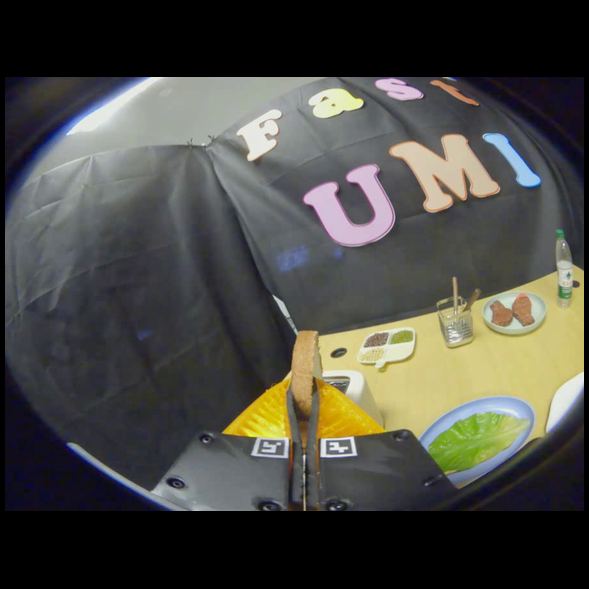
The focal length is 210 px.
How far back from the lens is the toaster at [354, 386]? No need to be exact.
Roughly 24 centimeters
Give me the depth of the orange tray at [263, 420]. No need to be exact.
Roughly 8 centimeters
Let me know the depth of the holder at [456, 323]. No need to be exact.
Roughly 40 centimeters
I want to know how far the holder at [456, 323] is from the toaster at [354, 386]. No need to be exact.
Roughly 36 centimeters
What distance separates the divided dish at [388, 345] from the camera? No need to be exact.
Roughly 54 centimeters
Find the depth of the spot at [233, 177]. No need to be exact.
Roughly 86 centimeters
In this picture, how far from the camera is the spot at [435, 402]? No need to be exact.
Roughly 28 centimeters
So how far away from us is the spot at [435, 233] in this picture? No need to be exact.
Roughly 60 centimeters
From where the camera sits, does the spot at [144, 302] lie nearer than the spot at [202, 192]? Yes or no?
Yes
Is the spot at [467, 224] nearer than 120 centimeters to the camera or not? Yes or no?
Yes
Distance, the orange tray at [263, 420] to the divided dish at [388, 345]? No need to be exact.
Roughly 55 centimeters
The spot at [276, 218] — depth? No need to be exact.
Roughly 87 centimeters
